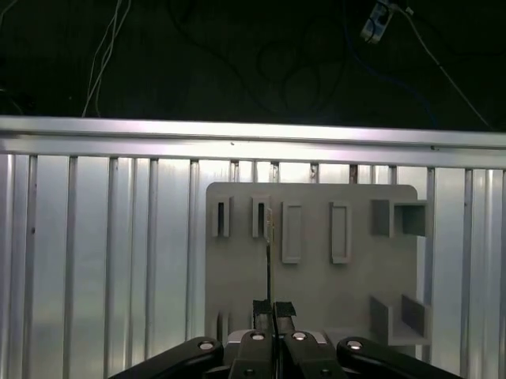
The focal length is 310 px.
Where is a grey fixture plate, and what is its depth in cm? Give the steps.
Position in the image: (345, 274)
Opposite edges: (206, 262), (415, 265)
Size in the image = √((415 - 206)² + (265 - 262)²) = 209 px
Real size ≈ 20.6 cm
Depth = focal length · real size / size in the image = 310 · 20.6 / 209 = 30.6 cm
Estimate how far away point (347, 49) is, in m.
1.144
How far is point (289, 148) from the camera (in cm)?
31.4
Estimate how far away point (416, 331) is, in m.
0.279
